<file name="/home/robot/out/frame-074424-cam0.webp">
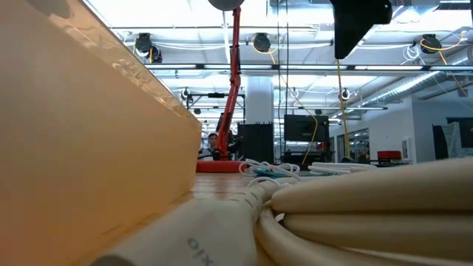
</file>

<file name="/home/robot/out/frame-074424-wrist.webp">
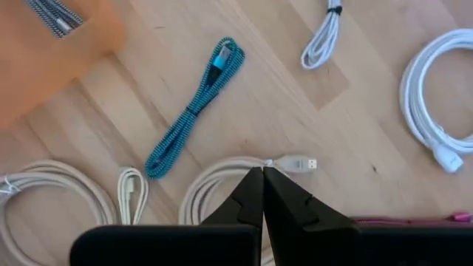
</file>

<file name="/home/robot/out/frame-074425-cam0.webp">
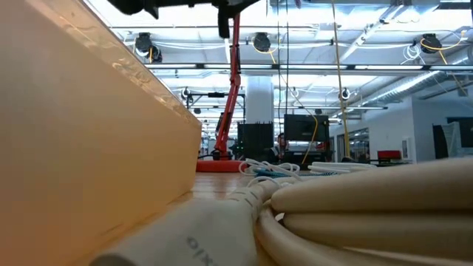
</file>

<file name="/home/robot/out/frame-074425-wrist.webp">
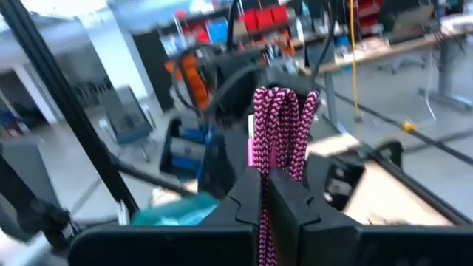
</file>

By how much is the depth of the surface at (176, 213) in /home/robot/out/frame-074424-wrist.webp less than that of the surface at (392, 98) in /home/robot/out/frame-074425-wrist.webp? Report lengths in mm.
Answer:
2749 millimeters
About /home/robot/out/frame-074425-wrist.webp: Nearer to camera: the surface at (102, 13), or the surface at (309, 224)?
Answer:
the surface at (309, 224)
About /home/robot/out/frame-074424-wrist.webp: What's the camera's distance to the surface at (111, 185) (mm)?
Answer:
259 millimeters
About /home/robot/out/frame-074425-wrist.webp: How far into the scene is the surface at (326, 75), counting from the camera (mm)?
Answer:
2588 millimeters
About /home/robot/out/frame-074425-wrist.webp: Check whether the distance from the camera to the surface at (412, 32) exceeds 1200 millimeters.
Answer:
yes
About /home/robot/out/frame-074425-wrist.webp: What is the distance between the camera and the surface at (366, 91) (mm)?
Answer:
3435 millimeters
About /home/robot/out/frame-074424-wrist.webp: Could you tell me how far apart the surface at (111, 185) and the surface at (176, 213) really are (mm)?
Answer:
77 millimeters
